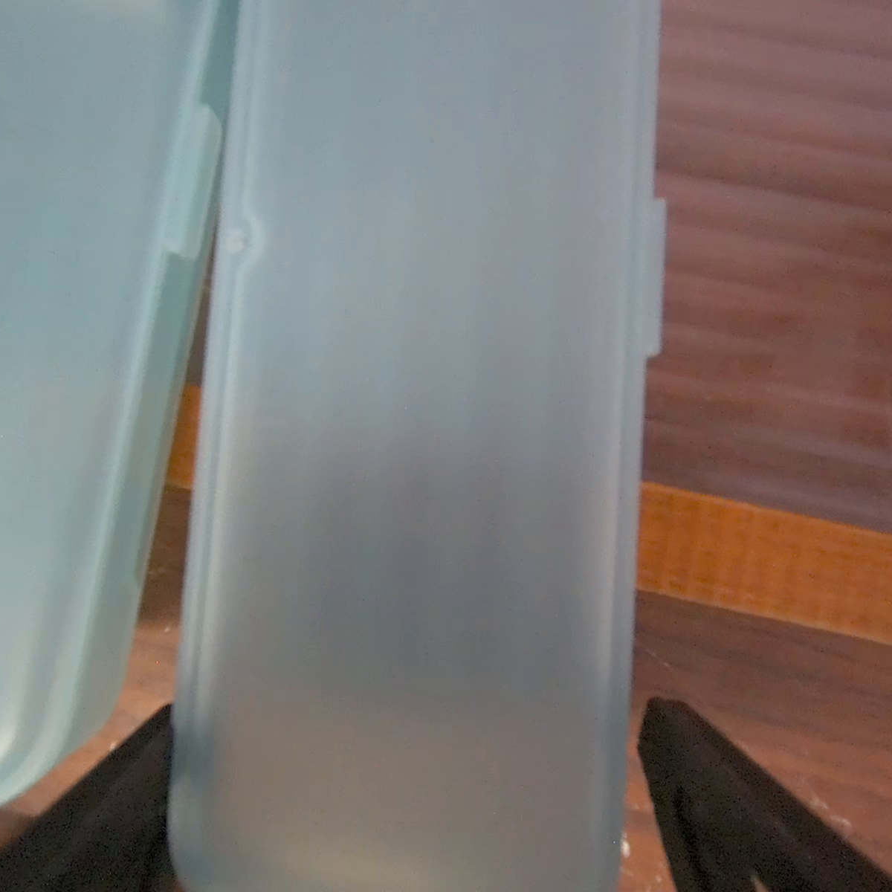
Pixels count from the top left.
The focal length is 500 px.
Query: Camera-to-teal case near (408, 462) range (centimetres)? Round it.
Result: 9 centimeters
